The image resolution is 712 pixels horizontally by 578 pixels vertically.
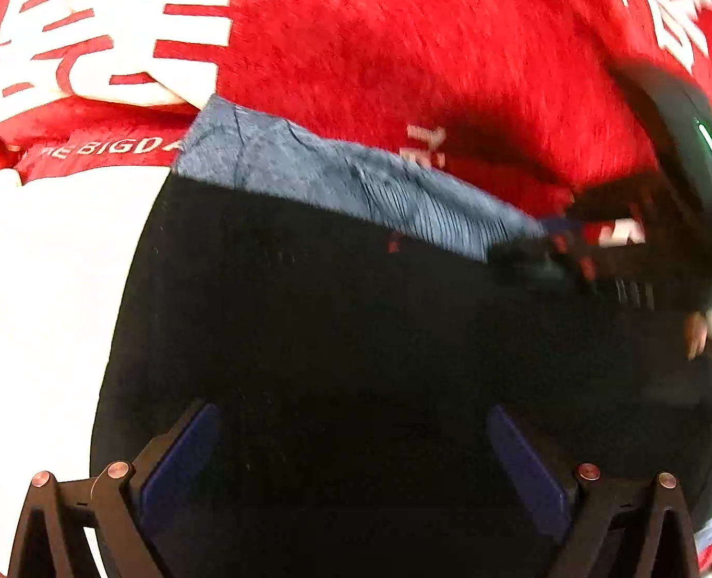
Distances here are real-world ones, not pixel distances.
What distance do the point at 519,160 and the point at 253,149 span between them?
230mm

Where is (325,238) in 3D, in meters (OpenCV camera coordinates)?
(-0.018, -0.030, 0.191)

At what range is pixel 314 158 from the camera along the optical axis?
196 mm

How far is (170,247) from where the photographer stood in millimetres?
160

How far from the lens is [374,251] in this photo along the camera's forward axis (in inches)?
7.77

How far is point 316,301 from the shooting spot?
17.3 centimetres

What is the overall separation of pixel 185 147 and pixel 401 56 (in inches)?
6.64

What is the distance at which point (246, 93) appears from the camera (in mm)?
208

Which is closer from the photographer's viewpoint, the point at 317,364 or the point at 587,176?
the point at 317,364

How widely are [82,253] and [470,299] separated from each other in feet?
0.88

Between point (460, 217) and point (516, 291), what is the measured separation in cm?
6.6

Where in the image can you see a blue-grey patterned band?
(349, 183)

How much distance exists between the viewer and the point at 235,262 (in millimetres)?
167

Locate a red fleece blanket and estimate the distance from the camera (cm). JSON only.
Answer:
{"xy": [401, 57], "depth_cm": 19.7}

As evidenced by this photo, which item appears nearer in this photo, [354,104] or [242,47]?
[242,47]

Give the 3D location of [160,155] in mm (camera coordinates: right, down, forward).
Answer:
(-166, -117, 222)

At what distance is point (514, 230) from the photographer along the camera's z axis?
21.0 cm

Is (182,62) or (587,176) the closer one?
(182,62)

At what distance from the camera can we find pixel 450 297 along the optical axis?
197 millimetres
